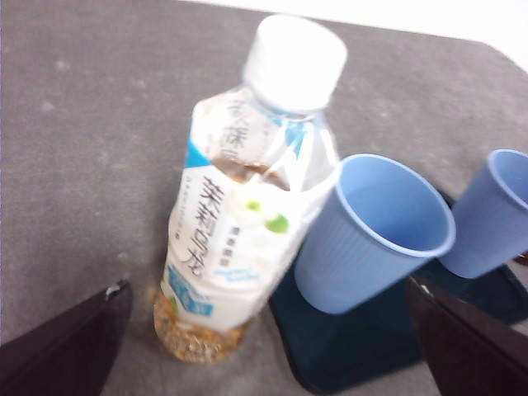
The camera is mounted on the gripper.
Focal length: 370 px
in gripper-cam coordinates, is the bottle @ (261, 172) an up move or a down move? Up.
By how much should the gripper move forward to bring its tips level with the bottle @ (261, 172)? 0.9in.
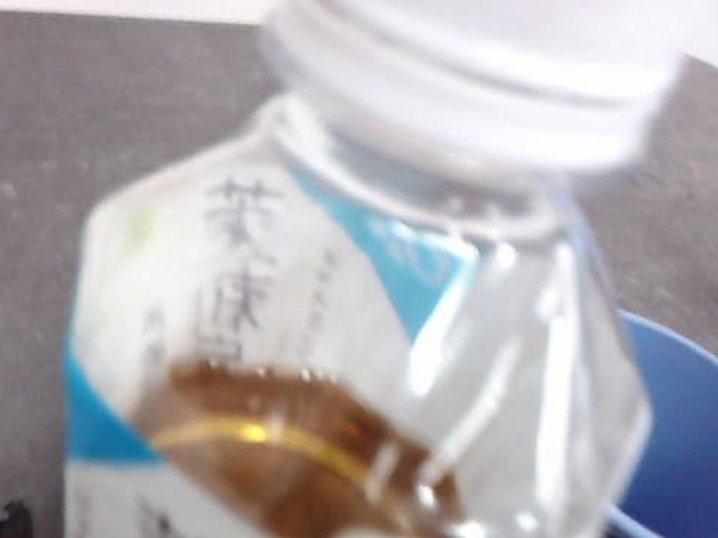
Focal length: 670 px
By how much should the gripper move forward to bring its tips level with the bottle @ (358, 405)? 1.4in.
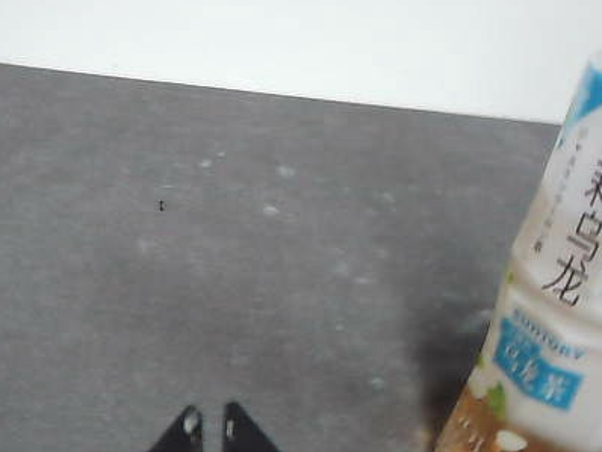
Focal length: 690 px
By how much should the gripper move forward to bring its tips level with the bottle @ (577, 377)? 3.5in.
